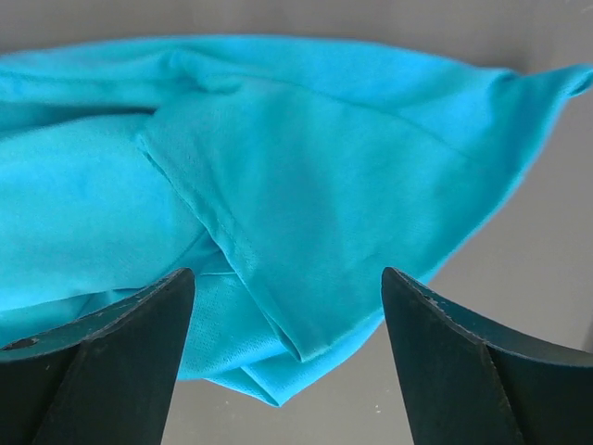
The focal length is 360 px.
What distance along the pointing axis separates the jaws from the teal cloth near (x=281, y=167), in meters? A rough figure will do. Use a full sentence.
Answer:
The forward distance from the fingertips along the approach axis to the teal cloth near (x=281, y=167) is 0.07 meters.
